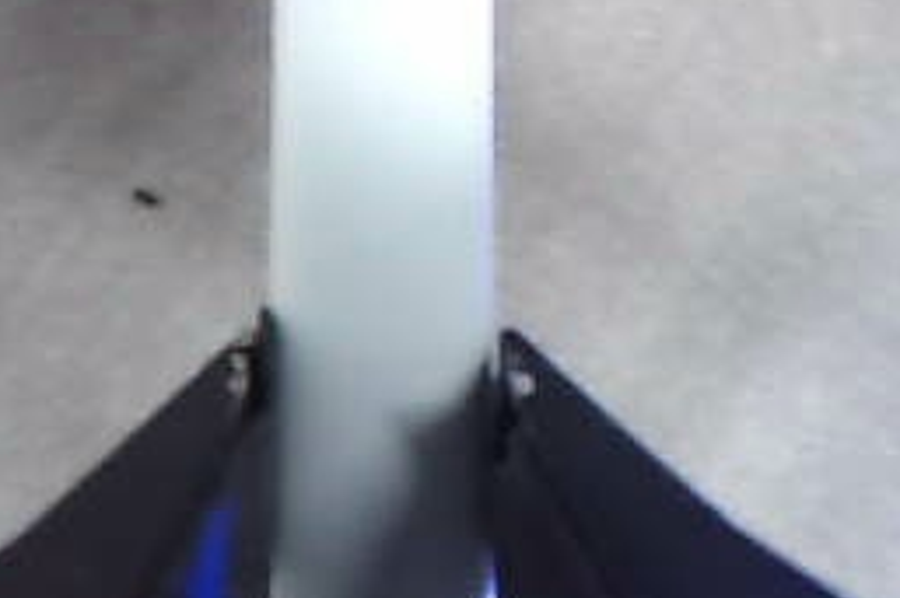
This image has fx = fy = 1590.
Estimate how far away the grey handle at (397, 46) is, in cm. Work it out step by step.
True span ~ 1.6 cm
Opposite edges: (273, 45), (490, 47)
Apparent span = sqrt((490 - 273)**2 + (47 - 45)**2) = 217 px
Distance = focal length * true span / apparent span = 1590 * 1.6 / 217 = 11.7 cm
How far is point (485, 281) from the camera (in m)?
0.120
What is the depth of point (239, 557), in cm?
11.2
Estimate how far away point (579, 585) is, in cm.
9.5
